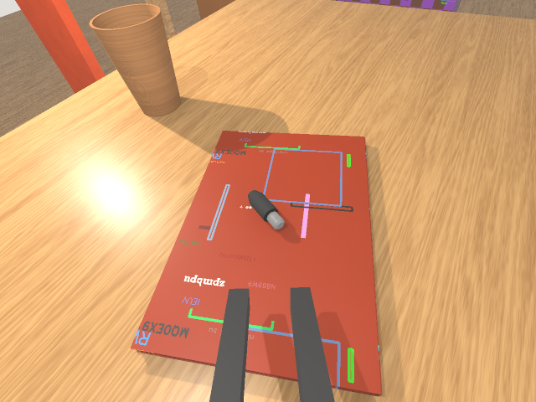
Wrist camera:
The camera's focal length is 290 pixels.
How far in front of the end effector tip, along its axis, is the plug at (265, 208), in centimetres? Approximately 9 cm.
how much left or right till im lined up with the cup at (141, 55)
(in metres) Left 0.14 m.
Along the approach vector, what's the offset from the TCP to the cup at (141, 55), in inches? Approximately 9 in.
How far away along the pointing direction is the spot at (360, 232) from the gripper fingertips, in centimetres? Approximately 8 cm.
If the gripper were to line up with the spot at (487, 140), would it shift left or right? Right.
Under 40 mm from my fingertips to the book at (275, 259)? No.
